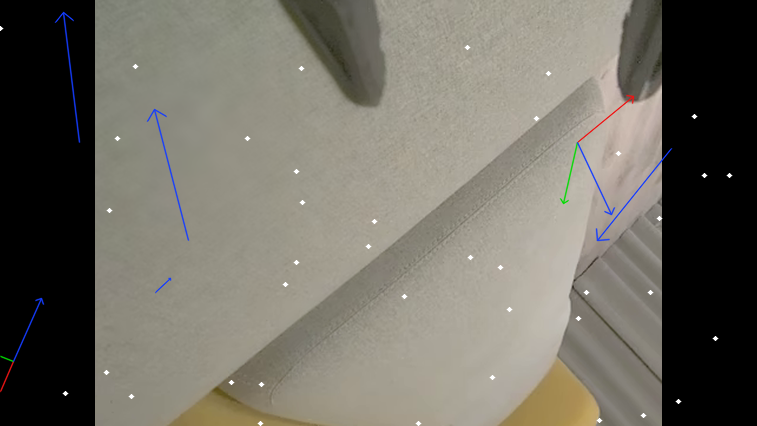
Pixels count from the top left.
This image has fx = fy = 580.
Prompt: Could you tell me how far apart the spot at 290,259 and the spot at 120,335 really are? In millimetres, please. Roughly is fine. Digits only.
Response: 92

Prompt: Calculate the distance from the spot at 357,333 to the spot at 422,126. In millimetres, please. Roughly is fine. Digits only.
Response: 387

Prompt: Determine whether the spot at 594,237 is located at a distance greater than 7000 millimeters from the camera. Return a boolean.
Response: False

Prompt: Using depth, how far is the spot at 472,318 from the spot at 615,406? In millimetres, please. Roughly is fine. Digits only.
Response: 3090

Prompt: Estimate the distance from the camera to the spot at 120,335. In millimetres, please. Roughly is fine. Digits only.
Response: 330

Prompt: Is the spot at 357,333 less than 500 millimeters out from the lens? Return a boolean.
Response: False

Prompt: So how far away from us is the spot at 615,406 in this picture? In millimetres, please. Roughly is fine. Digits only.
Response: 3492

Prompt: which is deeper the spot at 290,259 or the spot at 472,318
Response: spot at 472,318

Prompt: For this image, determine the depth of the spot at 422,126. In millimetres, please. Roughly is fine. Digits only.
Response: 344

